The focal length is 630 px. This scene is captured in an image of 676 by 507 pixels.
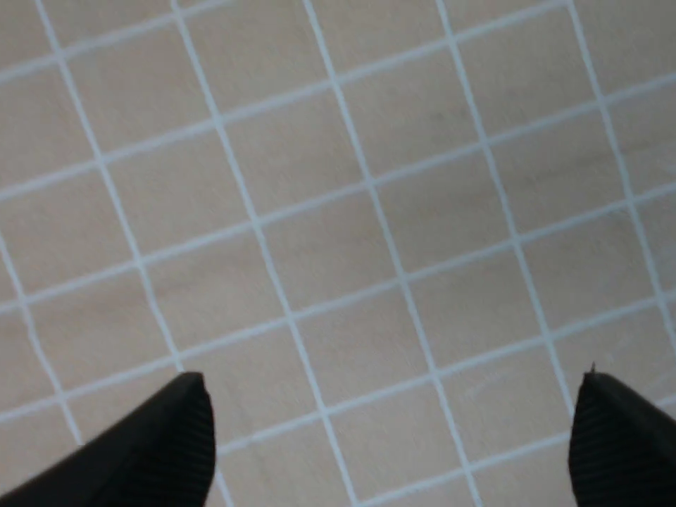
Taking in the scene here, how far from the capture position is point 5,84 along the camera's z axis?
245 mm

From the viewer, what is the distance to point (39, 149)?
0.247 meters

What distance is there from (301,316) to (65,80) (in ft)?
0.405

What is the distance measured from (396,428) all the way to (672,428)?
168 mm

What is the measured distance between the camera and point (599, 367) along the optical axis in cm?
24.6

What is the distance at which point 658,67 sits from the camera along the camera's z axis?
0.238 meters

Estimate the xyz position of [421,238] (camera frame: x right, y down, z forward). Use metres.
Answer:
(0.032, -0.006, 0.245)

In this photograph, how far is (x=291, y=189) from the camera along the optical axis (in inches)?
9.65

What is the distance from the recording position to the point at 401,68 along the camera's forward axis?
0.240 meters

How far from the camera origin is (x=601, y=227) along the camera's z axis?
0.797 ft

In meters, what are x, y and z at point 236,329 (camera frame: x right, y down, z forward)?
(-0.039, 0.030, 0.250)

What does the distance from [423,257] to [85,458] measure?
0.570 ft

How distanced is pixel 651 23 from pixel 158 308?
0.218 meters

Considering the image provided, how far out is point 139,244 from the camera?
24.9 centimetres

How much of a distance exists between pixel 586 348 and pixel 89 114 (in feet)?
0.691

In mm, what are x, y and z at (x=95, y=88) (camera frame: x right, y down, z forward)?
(-89, -61, 244)

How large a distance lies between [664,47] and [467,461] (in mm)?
178

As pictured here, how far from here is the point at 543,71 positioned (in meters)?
0.239
